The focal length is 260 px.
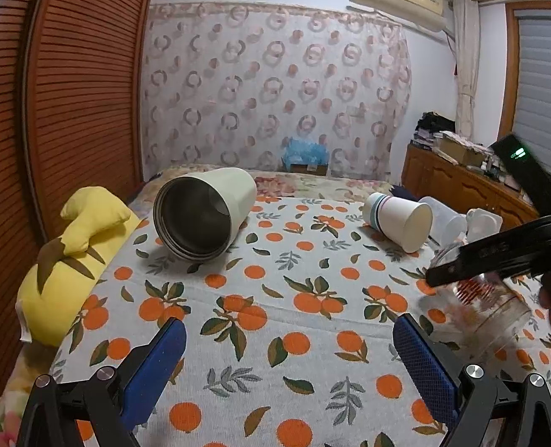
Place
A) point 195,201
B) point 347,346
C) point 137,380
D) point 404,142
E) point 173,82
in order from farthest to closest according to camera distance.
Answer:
point 404,142 → point 173,82 → point 195,201 → point 347,346 → point 137,380

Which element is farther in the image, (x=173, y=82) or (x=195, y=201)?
(x=173, y=82)

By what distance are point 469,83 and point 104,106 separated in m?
2.528

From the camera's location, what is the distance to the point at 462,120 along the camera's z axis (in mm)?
1657

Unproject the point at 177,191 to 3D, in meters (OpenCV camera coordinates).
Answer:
(-0.107, -0.037, 0.266)

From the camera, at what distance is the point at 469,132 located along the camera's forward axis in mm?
1653

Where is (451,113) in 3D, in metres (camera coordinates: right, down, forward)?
(1.673, -1.115, 1.916)

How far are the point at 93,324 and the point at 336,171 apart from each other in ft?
7.297

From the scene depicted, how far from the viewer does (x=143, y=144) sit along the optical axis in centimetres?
198.5

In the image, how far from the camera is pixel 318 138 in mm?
2109

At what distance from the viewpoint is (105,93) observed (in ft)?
2.502

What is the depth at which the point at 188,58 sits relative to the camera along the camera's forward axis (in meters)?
1.705

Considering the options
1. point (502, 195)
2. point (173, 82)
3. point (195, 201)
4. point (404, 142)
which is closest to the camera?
point (195, 201)

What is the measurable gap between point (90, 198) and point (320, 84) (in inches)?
77.41

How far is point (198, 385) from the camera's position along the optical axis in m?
0.140

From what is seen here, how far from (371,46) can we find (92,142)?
2.135 m

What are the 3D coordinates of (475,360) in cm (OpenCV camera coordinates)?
(17.4, 11.6, 15.1)

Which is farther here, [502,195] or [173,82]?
[173,82]

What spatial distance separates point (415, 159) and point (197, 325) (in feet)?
7.806

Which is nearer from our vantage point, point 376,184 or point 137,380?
point 137,380

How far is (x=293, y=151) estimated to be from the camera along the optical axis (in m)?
2.093

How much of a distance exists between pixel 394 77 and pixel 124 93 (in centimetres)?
205.3

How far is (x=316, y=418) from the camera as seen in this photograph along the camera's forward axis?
4.87 inches
